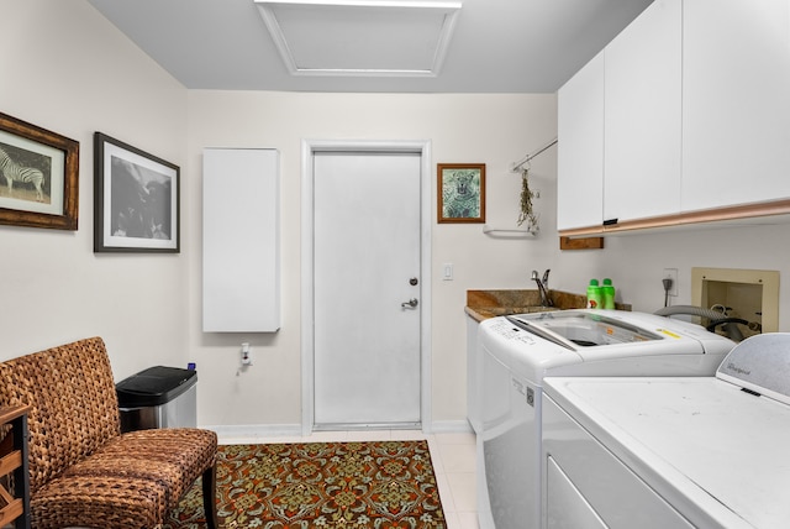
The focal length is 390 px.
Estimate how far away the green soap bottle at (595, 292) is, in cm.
200.6
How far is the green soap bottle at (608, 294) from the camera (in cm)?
197.9
